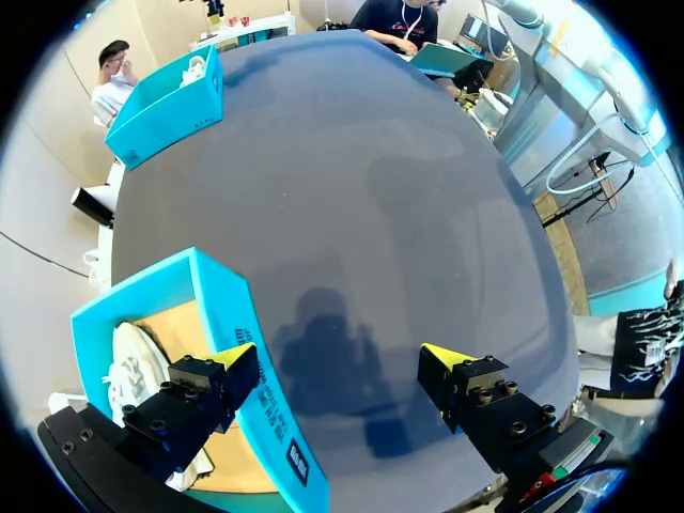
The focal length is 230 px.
The camera's distance to the table at 322,321 comes out to 307 mm.
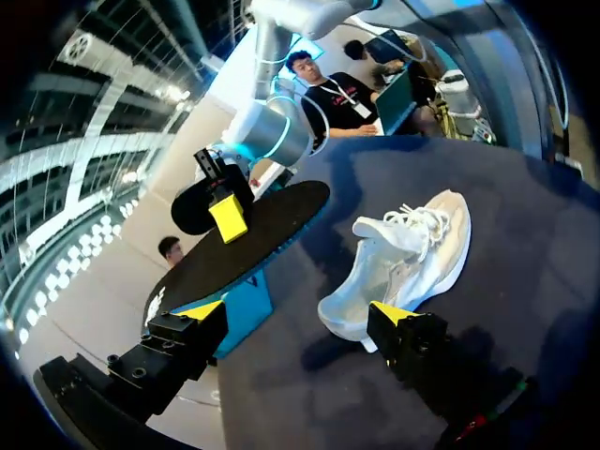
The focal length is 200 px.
The camera's distance to the point at 147,270 comes out to 1820 mm.
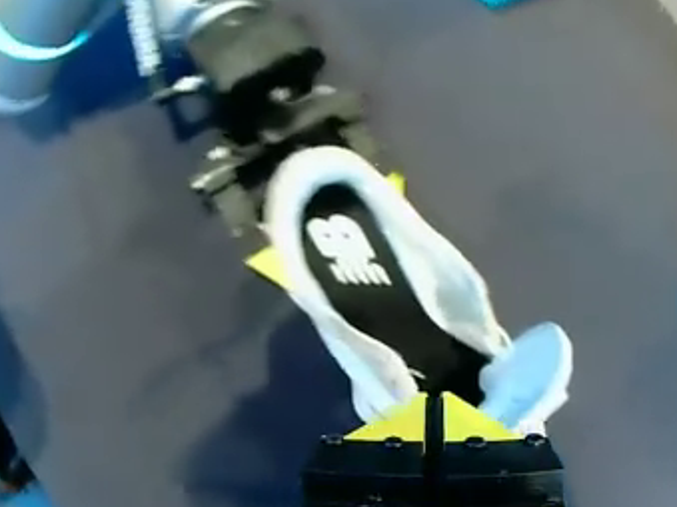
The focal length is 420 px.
The camera's distance to the point at 592,294 comes out to 340 mm.
